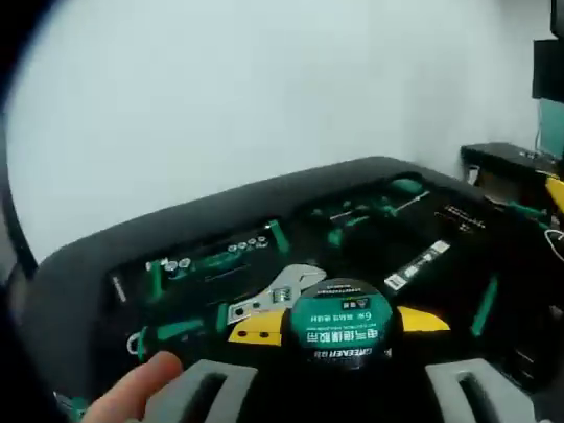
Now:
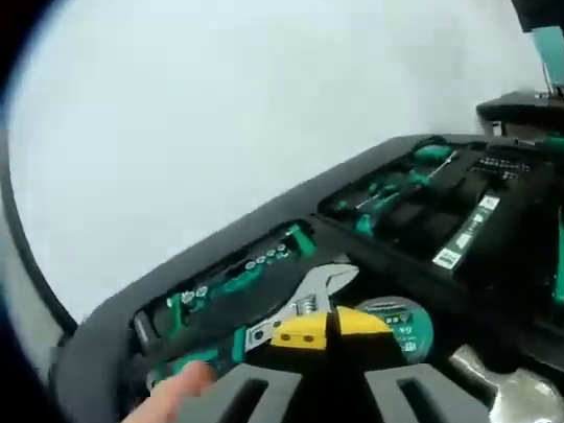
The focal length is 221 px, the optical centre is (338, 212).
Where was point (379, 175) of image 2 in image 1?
[354, 195]
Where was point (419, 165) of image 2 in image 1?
[392, 195]
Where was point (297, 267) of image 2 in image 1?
[274, 260]
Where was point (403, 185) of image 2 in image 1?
[374, 210]
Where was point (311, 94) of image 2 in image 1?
[314, 96]
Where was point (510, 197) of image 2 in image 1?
[457, 248]
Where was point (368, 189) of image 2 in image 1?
[342, 204]
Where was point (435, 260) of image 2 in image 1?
[385, 280]
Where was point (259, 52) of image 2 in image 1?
[281, 42]
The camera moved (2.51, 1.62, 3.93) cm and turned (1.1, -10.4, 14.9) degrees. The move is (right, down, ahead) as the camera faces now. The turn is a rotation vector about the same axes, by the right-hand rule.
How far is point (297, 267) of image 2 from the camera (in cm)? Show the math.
Same point in image 1: (274, 260)
Lens distortion: small
Without the rotation = (274, 260) rotated by (-1.1, 10.4, -14.9) degrees = (330, 272)
Parallax in x = 330 − 297 = 33 px
Pixels from centre = 330 − 338 = -8 px
Depth = (focal length × move right − pixels from centre × move ahead) / parallax = (221 × 2.51 − (-8) × 3.93) / 33 = (554.71 − (-31.44)) / 33 = 586.15 / 33 = 17.8 cm
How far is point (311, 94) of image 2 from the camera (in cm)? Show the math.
Same point in image 1: (314, 96)
Lens distortion: too large to triangulate
Estimated depth ≈ 49.1 cm
